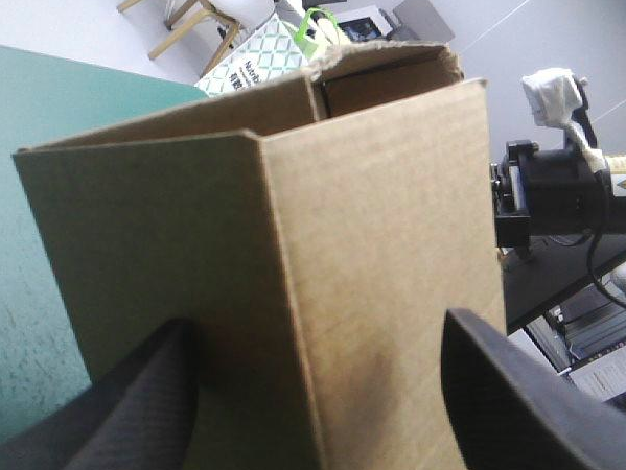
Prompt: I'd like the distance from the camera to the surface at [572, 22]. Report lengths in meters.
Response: 3.316 meters

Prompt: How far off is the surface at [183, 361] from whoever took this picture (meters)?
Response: 0.108 meters

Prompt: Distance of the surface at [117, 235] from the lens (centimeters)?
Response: 12.5 centimeters

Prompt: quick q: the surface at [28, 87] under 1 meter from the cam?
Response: yep

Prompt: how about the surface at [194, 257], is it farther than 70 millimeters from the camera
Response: yep

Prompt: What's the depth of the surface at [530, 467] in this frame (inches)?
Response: 3.0 inches

